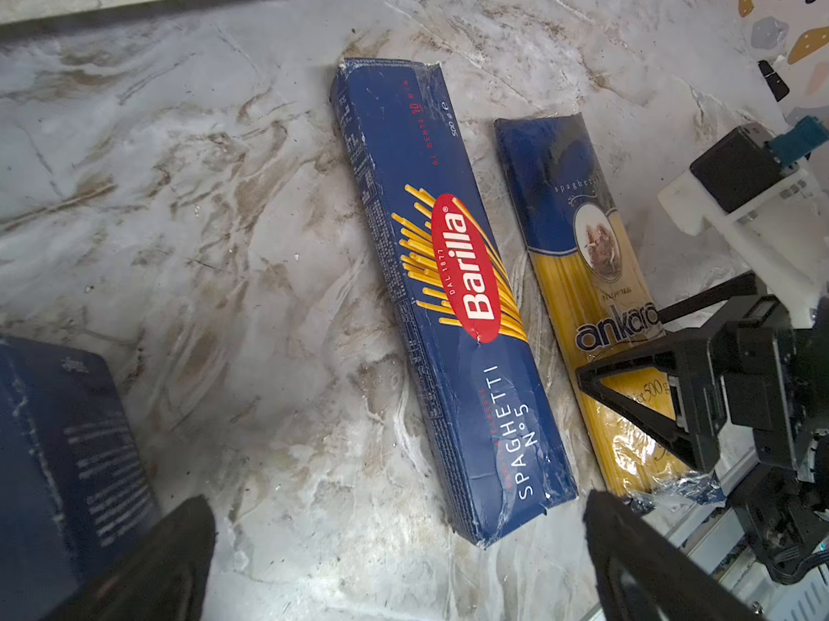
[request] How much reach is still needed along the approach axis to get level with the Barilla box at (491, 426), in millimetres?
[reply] 88 millimetres
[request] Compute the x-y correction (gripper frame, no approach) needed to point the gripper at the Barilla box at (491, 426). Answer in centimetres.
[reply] Right 4.8 centimetres; down 5.8 centimetres
